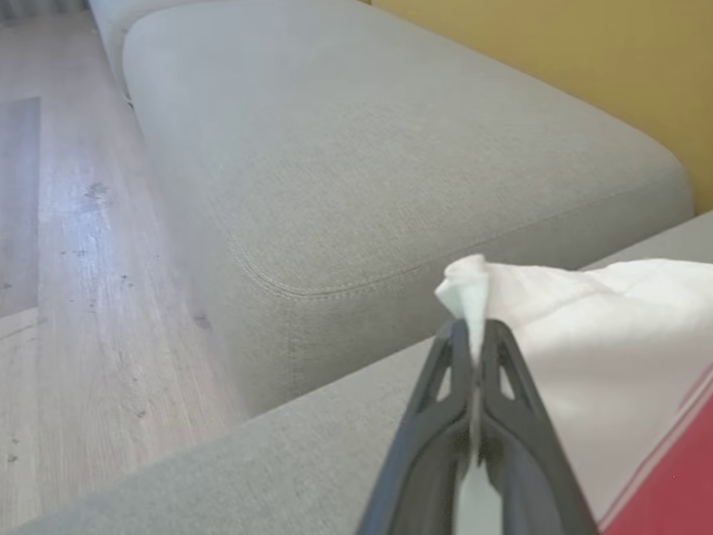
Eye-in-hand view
What's the z-distance of point x=445, y=63 from the camera? A rough figure will do. Write numbers in words.
eighty centimetres
Point x=521, y=84: less than 50 centimetres from camera?
no
Depth reading at point x=2, y=31? A rough figure will do. Write numbers in words.
two hundred sixty-seven centimetres
Okay, the yellow backrest seen at x=636, y=36 versus point x=113, y=450: which one's closer to the camera?
the yellow backrest seen at x=636, y=36
which of point x=172, y=1 and point x=193, y=134 does the camera see from farther away
point x=172, y=1
Depth reading at point x=294, y=58? A rough figure will do. Write numbers in words.
eighty-three centimetres
If you measured straight from point x=2, y=31 to the yellow backrest seen at x=636, y=36 with a ruler, what would you get? A rough figure will do. Write numbers in words.
two hundred ninety-four centimetres
Roughly how far is point x=113, y=450 from point x=521, y=84 in the actual scene? A rough figure will do. Write numbers in words.
seventy-seven centimetres
